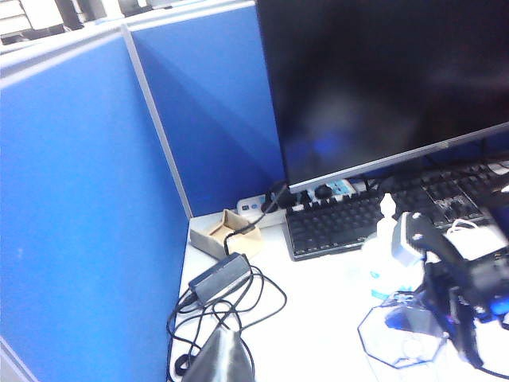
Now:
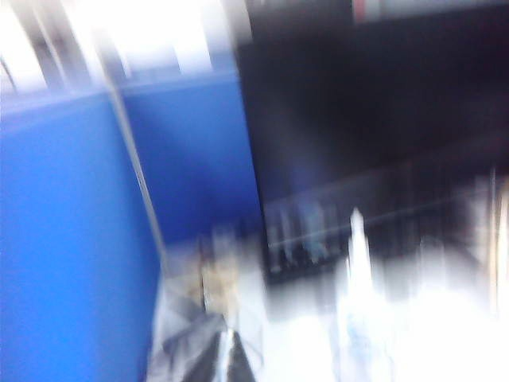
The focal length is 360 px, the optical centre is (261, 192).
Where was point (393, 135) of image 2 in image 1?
[430, 65]
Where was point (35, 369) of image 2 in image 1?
[56, 331]
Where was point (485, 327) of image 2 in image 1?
out of view
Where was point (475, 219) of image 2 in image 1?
out of view
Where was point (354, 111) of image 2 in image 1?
[386, 39]
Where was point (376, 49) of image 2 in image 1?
out of view
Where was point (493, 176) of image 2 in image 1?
out of view
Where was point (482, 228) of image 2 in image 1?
out of view
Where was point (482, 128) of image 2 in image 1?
out of view
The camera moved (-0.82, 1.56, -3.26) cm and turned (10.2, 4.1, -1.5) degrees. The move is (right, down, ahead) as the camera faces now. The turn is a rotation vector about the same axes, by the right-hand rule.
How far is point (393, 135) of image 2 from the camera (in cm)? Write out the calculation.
In image 1: (430, 65)
Lens distortion: small
Without the rotation = (430, 65) rotated by (-10.2, -4.1, 1.5) degrees = (395, 140)
Shift in y = 140 - 135 = 5 px, too small to triangulate
Depth: about 70.3 cm
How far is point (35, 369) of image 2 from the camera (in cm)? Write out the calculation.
In image 1: (56, 331)
Lens distortion: small
Without the rotation = (56, 331) rotated by (-10.2, -4.1, 1.5) degrees = (-6, 413)
Shift in y = 413 - 369 = 44 px
Pixels from centre = 413 - 192 = 221 px
Depth = (focal length * move down - pixels from centre * move ahead) / shift = (360 * 1.56 - 221 * (-3.26)) / 44 = (561.6 - (-720.46)) / 44 = 1282.06 / 44 = 29.1 cm
